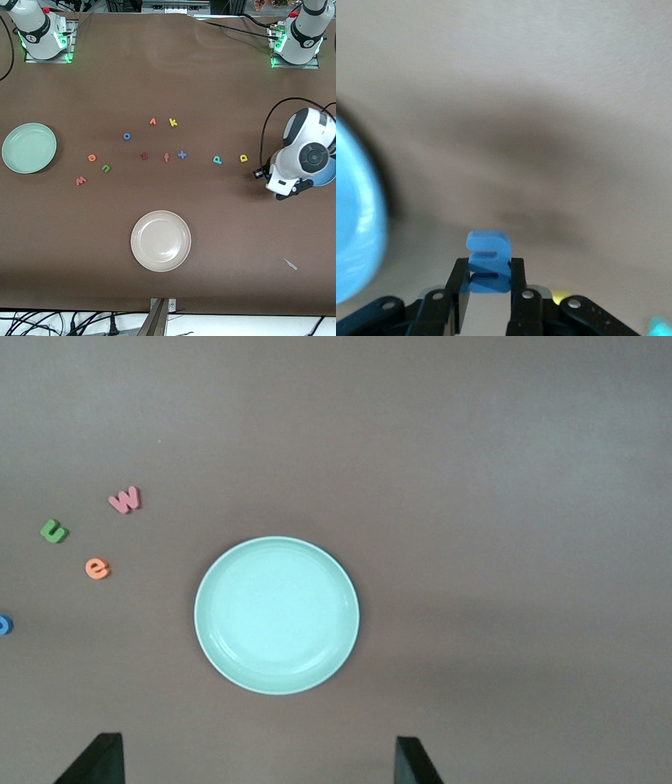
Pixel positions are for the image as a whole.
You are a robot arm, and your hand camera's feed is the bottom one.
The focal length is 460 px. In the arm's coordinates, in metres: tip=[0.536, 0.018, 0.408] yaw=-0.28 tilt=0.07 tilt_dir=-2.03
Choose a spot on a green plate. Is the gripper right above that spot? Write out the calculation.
Green plate: at (276, 615)
Where the gripper would land: (285, 565)
Offset right in the image ≈ -0.011 m
Offset up in the image ≈ -0.063 m
Image right, in the arm's axes = (cos(yaw), sin(yaw)) = (cos(-0.28), sin(-0.28)) = (0.961, -0.276)
Image up, in the arm's axes = (-sin(yaw), cos(yaw)) = (0.276, 0.961)
Move = offset right × image right + offset up × image up = -0.011 × (0.961, -0.276) + (-0.063) × (0.276, 0.961) = (-0.028, -0.058) m
Target = tip + move = (0.536, 0.018) + (-0.028, -0.058) = (0.508, -0.040) m
Length of the move = √((-0.028)² + (-0.058)²) = 0.064 m
Lined up (within 0.02 m)? 0.064 ≥ 0.02, so no
